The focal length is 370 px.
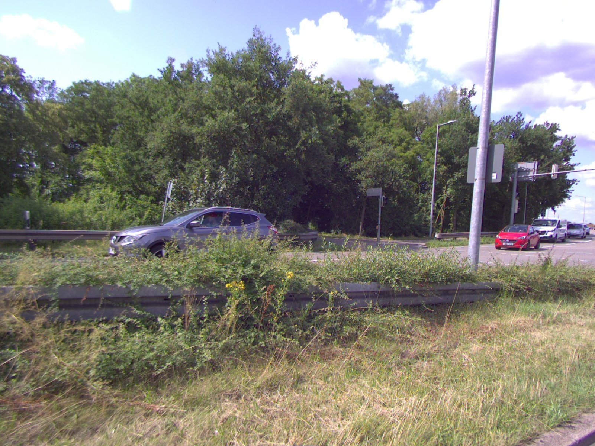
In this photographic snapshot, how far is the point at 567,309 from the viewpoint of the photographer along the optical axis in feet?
18.2

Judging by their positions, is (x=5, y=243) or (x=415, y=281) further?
(x=5, y=243)

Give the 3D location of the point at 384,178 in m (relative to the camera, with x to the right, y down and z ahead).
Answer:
(5.97, -2.91, 25.09)

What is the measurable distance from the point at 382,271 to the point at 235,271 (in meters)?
2.12

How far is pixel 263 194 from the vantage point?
19.3 metres

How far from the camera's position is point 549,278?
21.8 feet

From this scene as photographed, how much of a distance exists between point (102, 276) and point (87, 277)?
0.14m

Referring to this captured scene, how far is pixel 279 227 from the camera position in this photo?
10.5 meters

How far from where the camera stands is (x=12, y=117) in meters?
29.6

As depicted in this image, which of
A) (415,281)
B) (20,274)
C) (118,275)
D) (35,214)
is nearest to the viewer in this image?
(20,274)

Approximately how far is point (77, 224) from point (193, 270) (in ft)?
42.9

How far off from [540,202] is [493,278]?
5381cm

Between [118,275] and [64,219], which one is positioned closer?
[118,275]

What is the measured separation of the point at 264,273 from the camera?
3721 mm

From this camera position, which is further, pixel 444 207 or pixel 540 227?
pixel 444 207

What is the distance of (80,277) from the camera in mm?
3054

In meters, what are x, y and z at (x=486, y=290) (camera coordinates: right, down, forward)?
(3.08, 1.06, 5.91)

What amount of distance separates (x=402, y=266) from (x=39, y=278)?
3.84m

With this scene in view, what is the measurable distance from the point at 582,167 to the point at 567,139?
736 inches

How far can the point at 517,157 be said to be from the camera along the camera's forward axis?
37363 mm

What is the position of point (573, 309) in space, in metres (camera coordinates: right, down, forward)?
(4.32, 1.30, 5.64)

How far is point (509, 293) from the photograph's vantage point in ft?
19.7

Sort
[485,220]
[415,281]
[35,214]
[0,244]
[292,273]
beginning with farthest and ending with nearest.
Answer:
1. [485,220]
2. [35,214]
3. [0,244]
4. [415,281]
5. [292,273]
